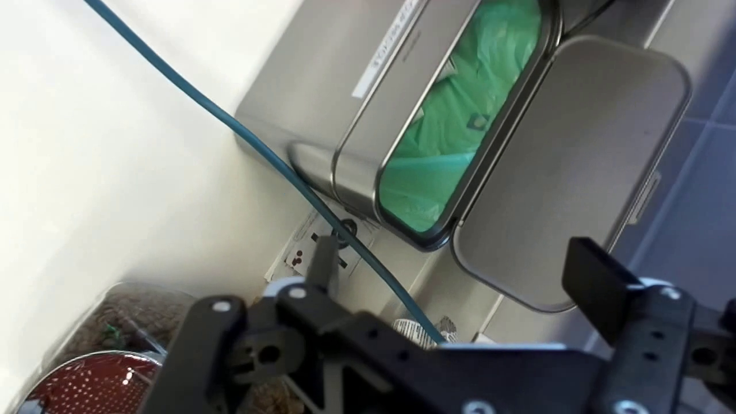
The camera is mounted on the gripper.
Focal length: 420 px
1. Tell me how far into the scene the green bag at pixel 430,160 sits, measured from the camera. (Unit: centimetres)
approx. 38.4 cm
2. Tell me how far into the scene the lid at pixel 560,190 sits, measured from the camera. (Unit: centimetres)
approx. 34.9 cm
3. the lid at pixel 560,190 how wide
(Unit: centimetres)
approx. 10.8 cm
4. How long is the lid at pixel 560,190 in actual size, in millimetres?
approx. 233 mm
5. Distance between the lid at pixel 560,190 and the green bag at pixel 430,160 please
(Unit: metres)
approx. 0.113 m
